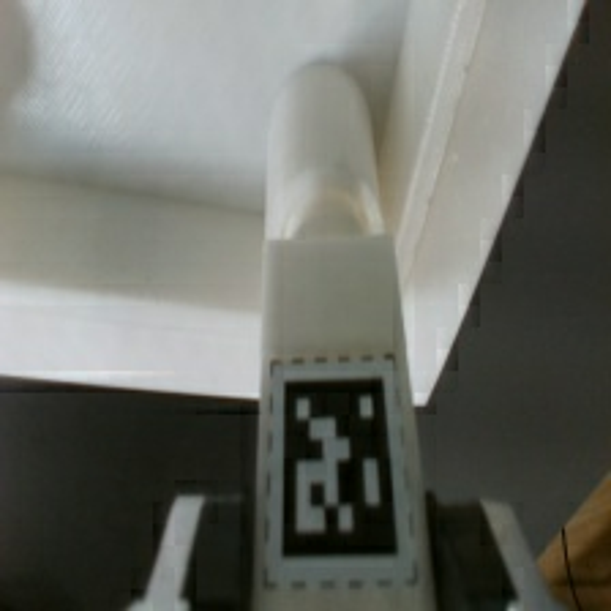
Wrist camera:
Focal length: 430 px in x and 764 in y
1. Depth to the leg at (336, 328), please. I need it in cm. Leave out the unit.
8.1
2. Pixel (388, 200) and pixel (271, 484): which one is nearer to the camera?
pixel (271, 484)
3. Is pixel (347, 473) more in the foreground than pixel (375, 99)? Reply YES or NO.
YES
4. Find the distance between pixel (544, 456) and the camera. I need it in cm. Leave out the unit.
23.7
